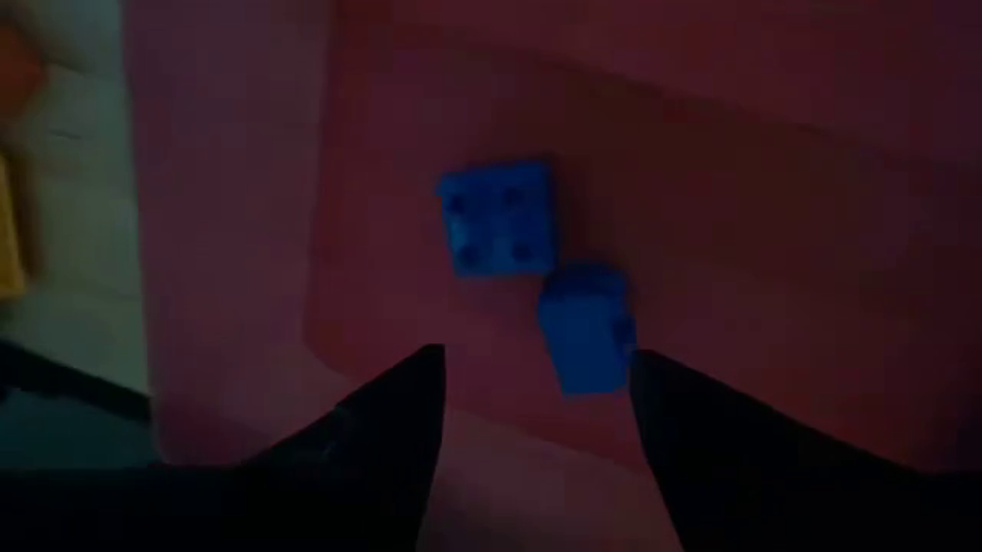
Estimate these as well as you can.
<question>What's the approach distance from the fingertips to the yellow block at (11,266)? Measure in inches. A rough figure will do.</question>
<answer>4 inches.</answer>
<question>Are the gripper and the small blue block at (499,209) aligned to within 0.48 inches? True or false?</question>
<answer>False.</answer>
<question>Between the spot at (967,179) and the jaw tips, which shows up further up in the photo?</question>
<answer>In the photo, the spot at (967,179) appears further up.</answer>
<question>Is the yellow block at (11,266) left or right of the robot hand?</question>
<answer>Left.</answer>
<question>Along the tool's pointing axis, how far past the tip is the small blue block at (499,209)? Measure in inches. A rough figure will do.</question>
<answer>2 inches.</answer>
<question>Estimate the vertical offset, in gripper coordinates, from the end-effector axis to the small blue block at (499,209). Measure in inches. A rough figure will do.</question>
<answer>1 inch up.</answer>
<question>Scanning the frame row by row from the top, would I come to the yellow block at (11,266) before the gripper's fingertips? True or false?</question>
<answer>True.</answer>
